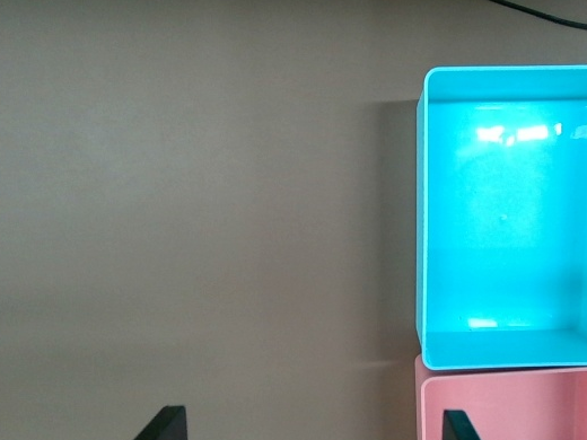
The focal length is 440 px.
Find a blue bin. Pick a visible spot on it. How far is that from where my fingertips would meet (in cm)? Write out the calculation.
Where the fingertips would meet: pixel (318, 419), depth ≈ 16.4 cm
Blue bin: pixel (536, 154), depth ≈ 54.5 cm
Forward = object depth - fingertip depth = 54.5 - 16.4 = 38.1 cm
Right of the fingertips ≈ 24.9 cm
Down from the fingertips ≈ -19.3 cm
Straight-line distance = sqrt(forward^2 + right^2 + down^2) = sqrt(38.1^2 + 24.9^2 + (-19.3)^2) = 49.4 cm
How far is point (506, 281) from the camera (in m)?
0.569
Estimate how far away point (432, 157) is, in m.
0.545
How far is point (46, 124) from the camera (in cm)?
53.5
